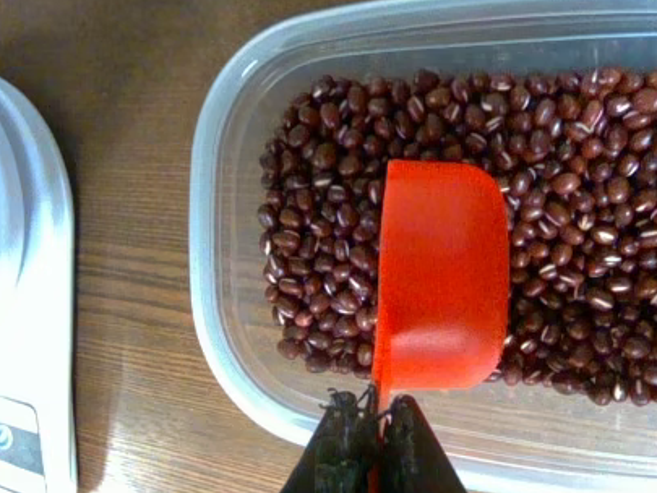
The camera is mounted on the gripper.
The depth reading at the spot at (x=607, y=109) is 13cm.
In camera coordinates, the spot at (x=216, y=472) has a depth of 25cm.
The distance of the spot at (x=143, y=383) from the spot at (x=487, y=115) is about 21cm.
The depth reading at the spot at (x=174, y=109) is 25cm.
